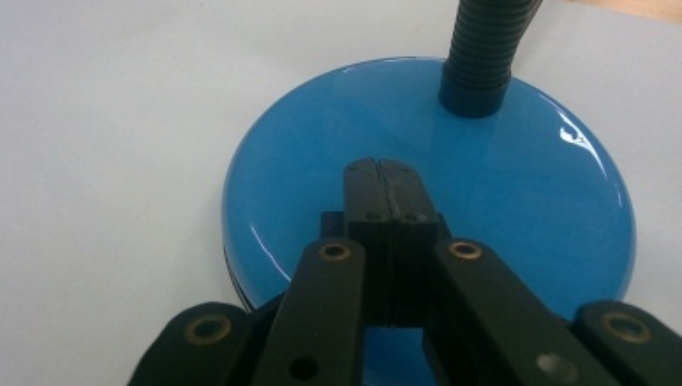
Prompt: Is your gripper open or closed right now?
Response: Closed

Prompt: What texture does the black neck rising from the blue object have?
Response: Ridged, with rings around it

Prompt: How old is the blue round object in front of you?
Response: I can't tell its age from the photo

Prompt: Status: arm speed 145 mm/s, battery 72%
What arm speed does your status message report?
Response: 145 mm/s

Prompt: Looking at this photo, would you say the point at (x=353, y=18) is nearer to the camera than the point at (x=157, y=349)?
Response: no

Prompt: At what distance from the camera does the spot at (x=332, y=222) appear?
Response: 10.0 centimeters

